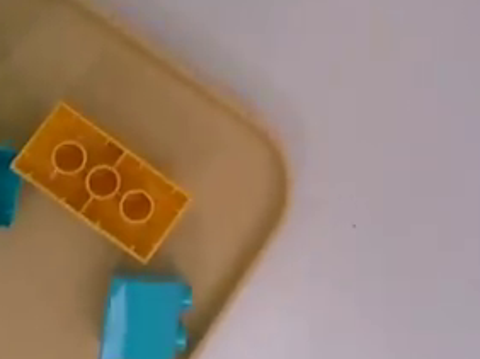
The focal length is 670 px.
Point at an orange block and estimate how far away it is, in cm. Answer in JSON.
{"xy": [102, 182], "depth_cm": 26.2}
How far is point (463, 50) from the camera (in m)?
0.311
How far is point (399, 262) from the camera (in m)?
0.297
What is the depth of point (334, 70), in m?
0.301
